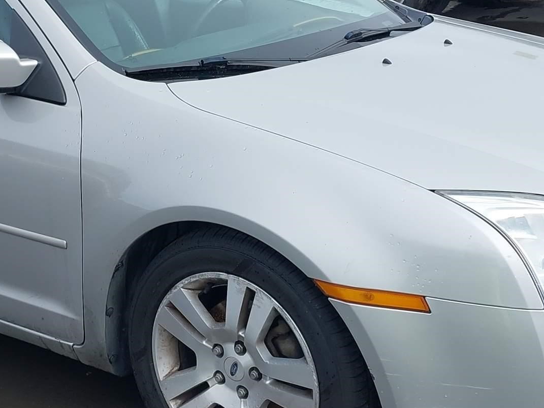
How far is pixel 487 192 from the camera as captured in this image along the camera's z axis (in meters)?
2.66

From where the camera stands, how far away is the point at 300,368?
112 inches

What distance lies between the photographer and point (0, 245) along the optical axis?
3.36 m

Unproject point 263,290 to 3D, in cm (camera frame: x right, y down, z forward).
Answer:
(-2, 23, 282)

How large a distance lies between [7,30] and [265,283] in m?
1.24

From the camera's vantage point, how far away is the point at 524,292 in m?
2.57

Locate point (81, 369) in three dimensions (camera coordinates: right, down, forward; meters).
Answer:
(-0.70, 0.60, 3.93)

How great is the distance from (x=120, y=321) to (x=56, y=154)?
54 centimetres

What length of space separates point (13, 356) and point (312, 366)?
5.38 feet

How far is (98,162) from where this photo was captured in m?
3.07

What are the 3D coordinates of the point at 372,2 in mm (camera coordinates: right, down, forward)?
(384, -772, 4174)

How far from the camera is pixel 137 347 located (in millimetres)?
3156

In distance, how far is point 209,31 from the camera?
3.53 meters

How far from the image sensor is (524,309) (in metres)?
2.56

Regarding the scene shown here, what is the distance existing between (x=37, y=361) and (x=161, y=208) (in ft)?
4.39

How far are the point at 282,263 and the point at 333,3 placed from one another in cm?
152

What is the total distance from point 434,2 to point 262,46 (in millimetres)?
7649

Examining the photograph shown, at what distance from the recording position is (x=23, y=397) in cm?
371
